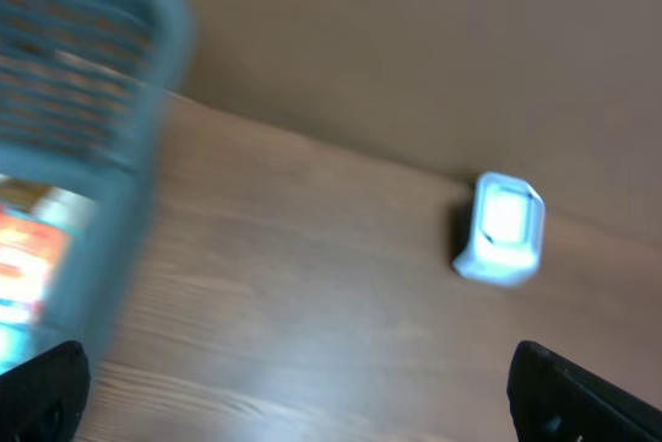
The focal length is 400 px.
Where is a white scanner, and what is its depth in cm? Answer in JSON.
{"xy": [502, 227], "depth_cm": 52.3}
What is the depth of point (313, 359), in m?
0.473
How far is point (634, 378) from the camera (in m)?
0.549
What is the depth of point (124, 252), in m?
0.478
